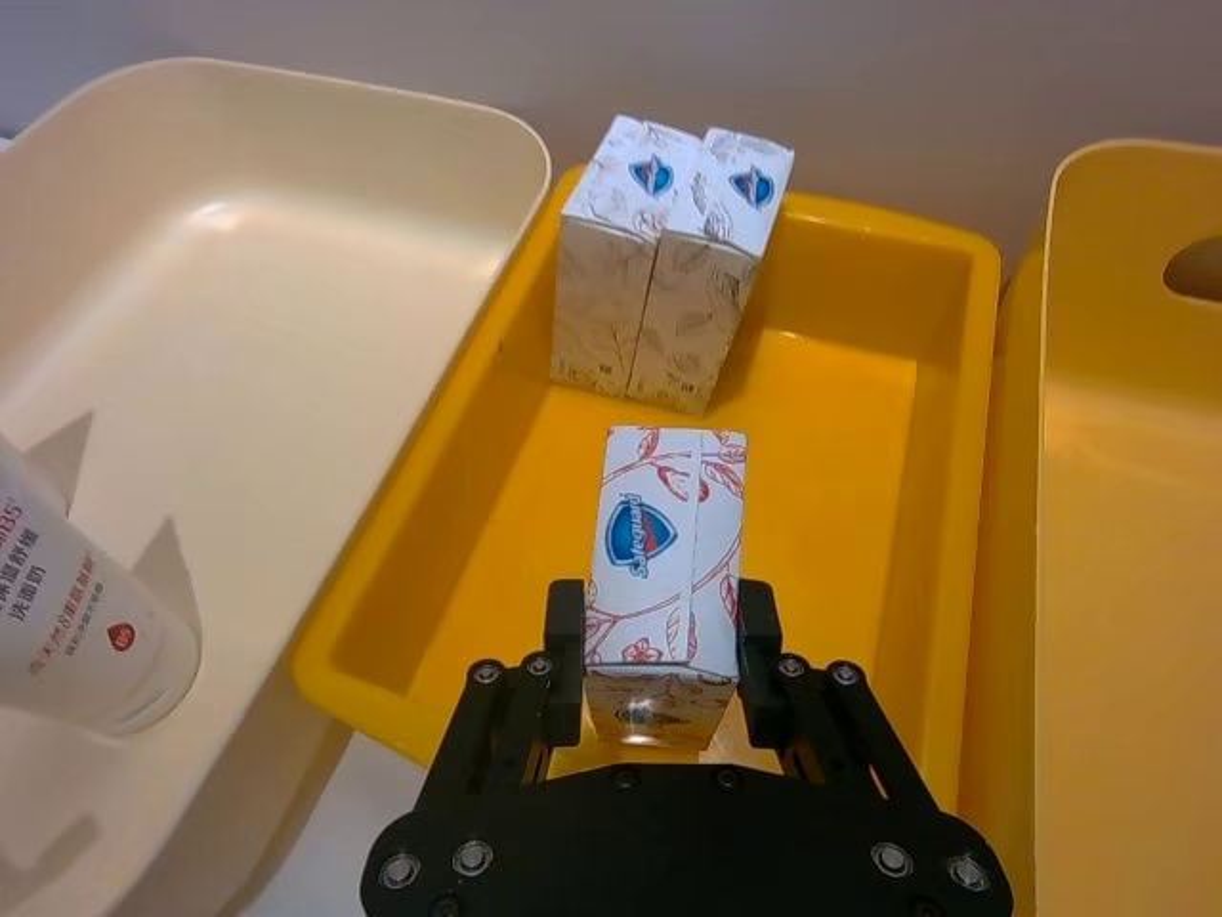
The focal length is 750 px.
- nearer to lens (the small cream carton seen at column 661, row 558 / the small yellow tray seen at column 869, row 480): The small cream carton
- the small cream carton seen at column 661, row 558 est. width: 3.2 centimetres
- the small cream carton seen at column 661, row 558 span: 7.8 centimetres
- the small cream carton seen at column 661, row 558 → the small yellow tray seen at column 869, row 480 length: 18.1 centimetres
